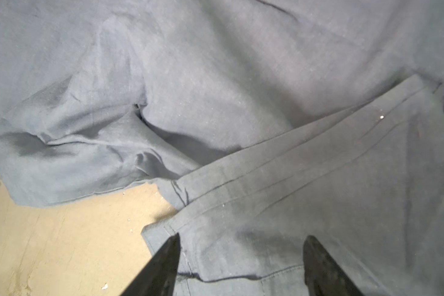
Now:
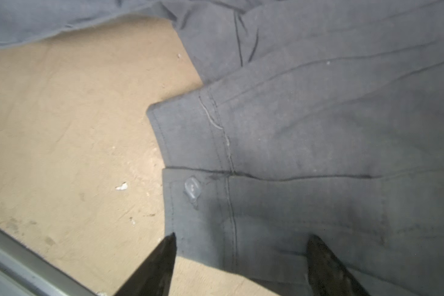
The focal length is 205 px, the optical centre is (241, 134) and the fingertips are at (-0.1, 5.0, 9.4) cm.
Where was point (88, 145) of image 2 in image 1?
[85, 261]
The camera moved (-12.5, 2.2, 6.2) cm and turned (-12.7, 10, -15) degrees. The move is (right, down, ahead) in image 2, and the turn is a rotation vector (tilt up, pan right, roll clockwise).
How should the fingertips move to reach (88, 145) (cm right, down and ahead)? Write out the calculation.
Same point in image 1: (85, 261)
Lens distortion: small
With the camera's turn undone = (85, 261) rotated by (12.7, -10, 15) degrees = (13, 170)
Shift in x = 13 - 88 = -75 px
Pixels from centre = 13 - 241 = -228 px
Depth = (focal length × move right - pixels from centre × move ahead) / shift = (205 × (-12.5) - (-228) × 6.2) / (-75) = (-2562.5 - (-1413.6)) / (-75) = -1148.9 / (-75) = 15.3 cm
Right of the camera = (x - centre x) × depth / focal length = (88 - 241) × 15.3 / 205 = -11.4 cm
Down from the camera = (y - centre y) × depth / focal length = (145 - 134) × 15.3 / 205 = 0.8 cm
From the fingertips = (right, down, depth) - fingertips = (-11.4, 0.8, 15.3) - (-0.1, 5.0, 9.4) = (-11.3, -4.2, 5.9) cm
Between the fingers? no
